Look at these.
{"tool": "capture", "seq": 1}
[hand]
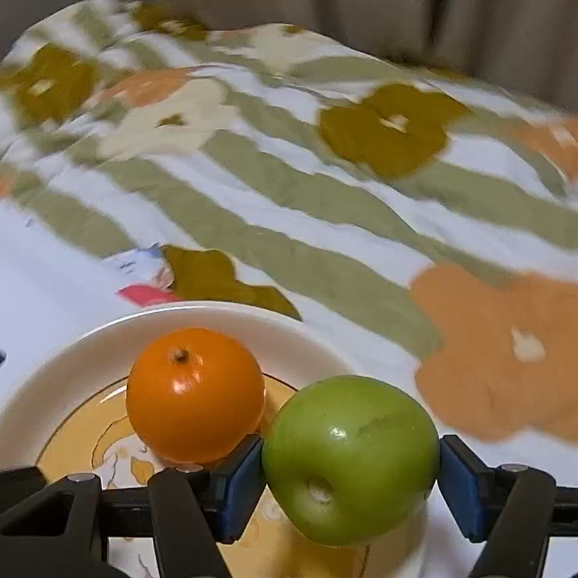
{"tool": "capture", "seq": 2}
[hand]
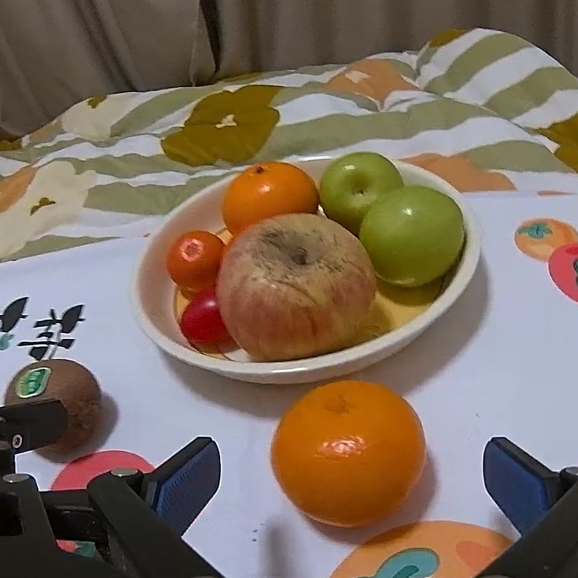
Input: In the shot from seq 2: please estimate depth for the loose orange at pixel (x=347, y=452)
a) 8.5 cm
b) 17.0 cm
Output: b
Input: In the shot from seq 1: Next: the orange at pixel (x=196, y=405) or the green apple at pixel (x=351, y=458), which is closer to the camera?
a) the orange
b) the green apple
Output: b
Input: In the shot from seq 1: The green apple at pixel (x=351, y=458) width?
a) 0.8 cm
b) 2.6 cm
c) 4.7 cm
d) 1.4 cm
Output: c
